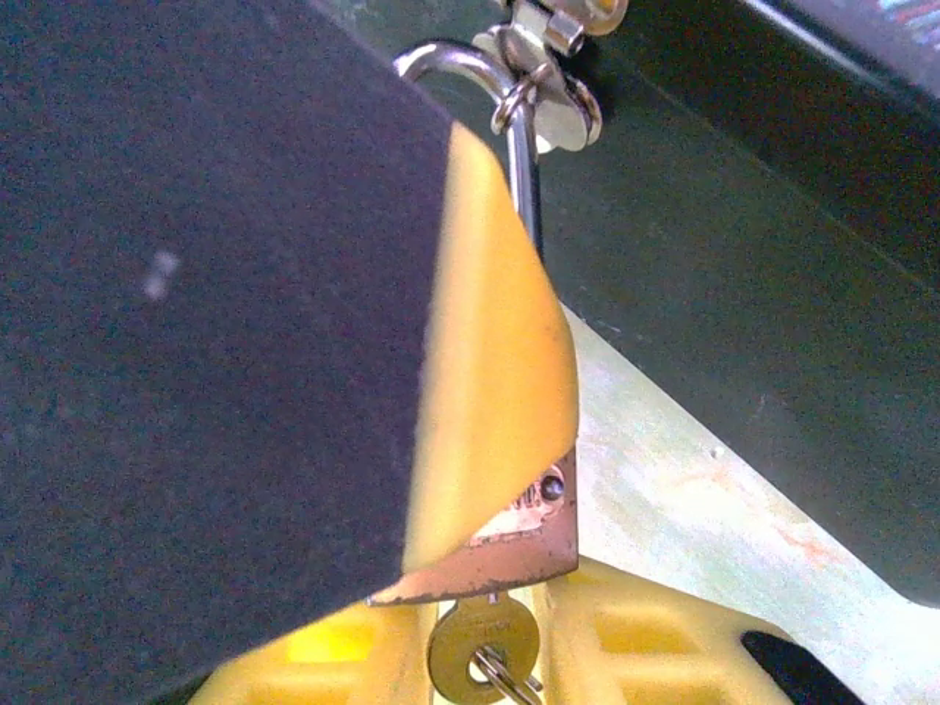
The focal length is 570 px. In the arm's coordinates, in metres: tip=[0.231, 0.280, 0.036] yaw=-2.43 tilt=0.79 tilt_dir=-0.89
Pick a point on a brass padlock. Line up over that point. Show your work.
Brass padlock: pixel (517, 541)
Where the gripper would land: (484, 577)
Gap right in the image ≈ 0.004 m
Gap up in the image ≈ 0.005 m
Image right, in the arm's axes = (cos(yaw), sin(yaw)) = (cos(-2.43), sin(-2.43)) = (-0.757, -0.653)
Image up, in the arm's axes = (-sin(yaw), cos(yaw)) = (0.653, -0.757)
Move = gap right · image right + gap up · image up = 0.004 · (-0.757, -0.653) + 0.005 · (0.653, -0.757) = (0.000, -0.006) m
Goal = tip + move = (0.231, 0.280) + (0.000, -0.006) = (0.231, 0.274) m
Length of the move = √(0.000² + (-0.006)²) = 0.006 m
Lined up before the move (within 0.02 m)? 0.006 < 0.02, so yes
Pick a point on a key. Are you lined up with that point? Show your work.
Key: pixel (479, 644)
Where the gripper would land: (484, 577)
Gap right in the image ≈ -0.001 m
Gap up in the image ≈ -0.009 m
Image right, in the arm's axes = (cos(yaw), sin(yaw)) = (cos(-2.43), sin(-2.43)) = (-0.757, -0.653)
Image up, in the arm's axes = (-sin(yaw), cos(yaw)) = (0.653, -0.757)
Move = gap right · image right + gap up · image up = -0.001 · (-0.757, -0.653) + (-0.009) · (0.653, -0.757) = (-0.005, 0.007) m
Goal = tip + move = (0.231, 0.280) + (-0.005, 0.007) = (0.226, 0.287) m
Length of the move = √((-0.005)² + 0.007²) = 0.009 m
Lined up (within 0.02 m)? 0.009 < 0.02, so yes
